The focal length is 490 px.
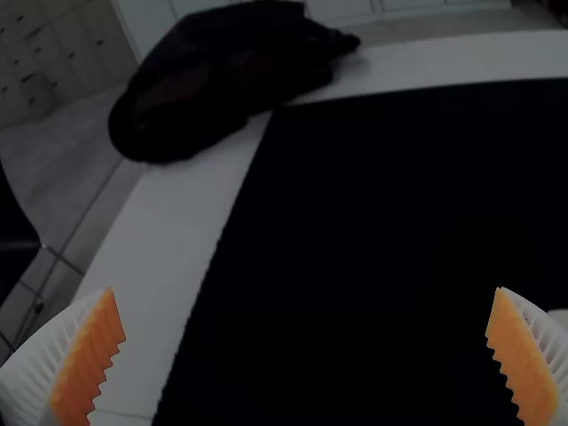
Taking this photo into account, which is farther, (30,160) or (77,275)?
(30,160)

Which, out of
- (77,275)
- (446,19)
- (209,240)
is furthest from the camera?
(446,19)

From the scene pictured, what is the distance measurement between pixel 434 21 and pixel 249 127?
8.702 feet

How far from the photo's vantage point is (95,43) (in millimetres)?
3523

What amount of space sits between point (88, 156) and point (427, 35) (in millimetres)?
2253

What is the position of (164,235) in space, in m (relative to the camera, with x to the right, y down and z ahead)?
(-0.188, 0.018, 0.610)

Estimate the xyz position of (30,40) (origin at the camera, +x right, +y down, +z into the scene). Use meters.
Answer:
(-2.595, -1.685, 3.501)

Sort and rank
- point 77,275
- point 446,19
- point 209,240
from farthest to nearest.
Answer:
point 446,19, point 77,275, point 209,240

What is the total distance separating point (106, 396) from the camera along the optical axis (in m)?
0.43

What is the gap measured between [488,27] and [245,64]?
8.354 ft

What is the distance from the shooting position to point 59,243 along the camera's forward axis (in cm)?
208.7

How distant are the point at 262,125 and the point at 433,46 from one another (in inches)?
14.92

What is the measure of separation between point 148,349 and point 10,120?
16.124 ft

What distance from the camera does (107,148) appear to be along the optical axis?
109.34 inches

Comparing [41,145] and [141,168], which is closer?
[141,168]

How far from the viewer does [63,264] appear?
6.358 ft

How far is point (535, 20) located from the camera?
8.761ft

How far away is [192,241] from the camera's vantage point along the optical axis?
0.58 meters

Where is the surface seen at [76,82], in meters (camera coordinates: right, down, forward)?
(-2.123, -1.272, 3.812)

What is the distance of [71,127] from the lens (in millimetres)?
3393

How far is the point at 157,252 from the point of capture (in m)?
0.59

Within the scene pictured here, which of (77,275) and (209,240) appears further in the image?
(77,275)

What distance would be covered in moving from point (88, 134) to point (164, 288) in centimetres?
303.4
